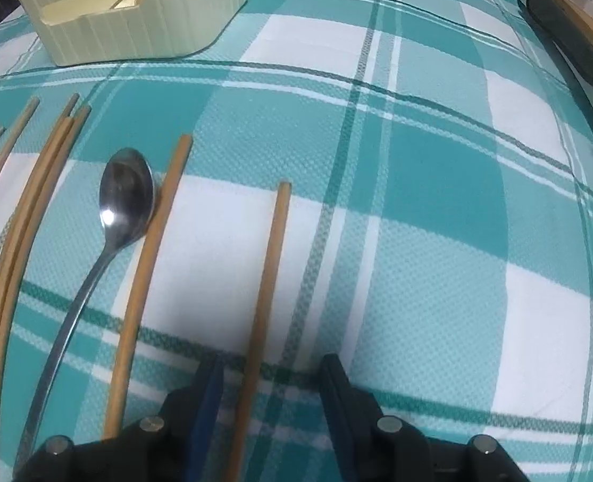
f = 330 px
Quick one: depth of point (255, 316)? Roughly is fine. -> 0.13m
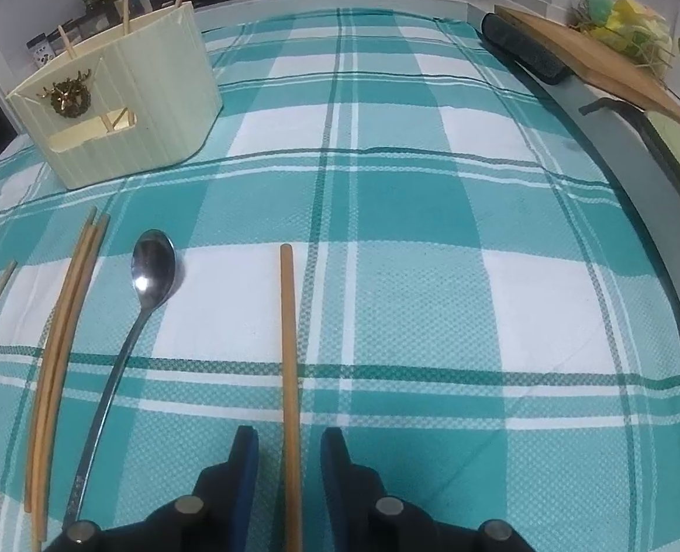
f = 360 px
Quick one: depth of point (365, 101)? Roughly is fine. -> 0.31m
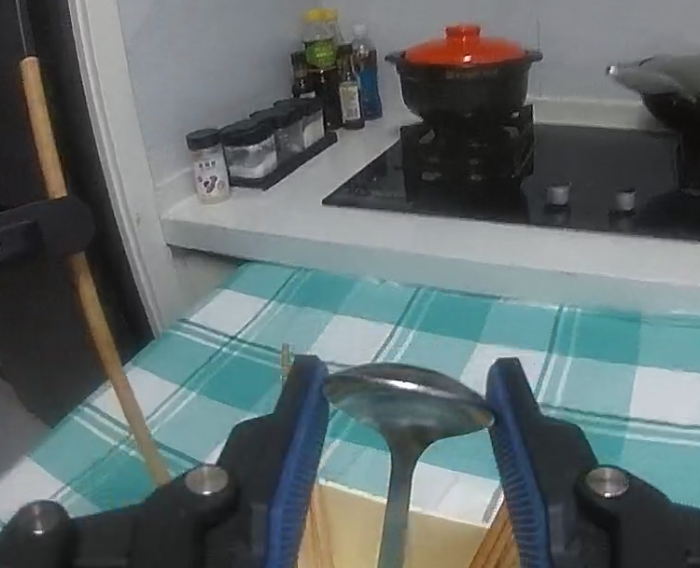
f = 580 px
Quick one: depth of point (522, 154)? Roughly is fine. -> 0.86m
